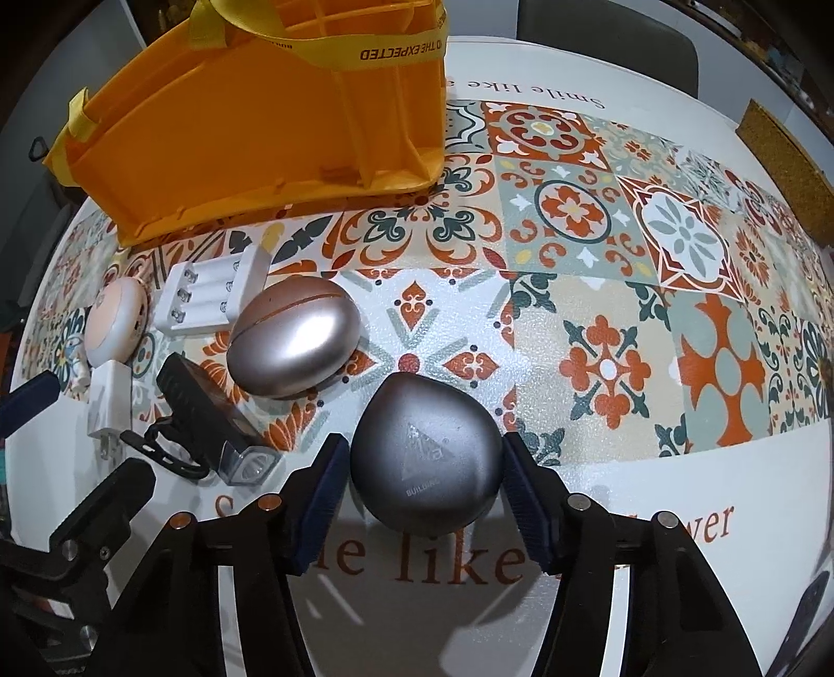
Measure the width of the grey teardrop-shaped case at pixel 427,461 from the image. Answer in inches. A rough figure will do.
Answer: 2
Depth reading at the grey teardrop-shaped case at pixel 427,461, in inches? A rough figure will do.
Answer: 4
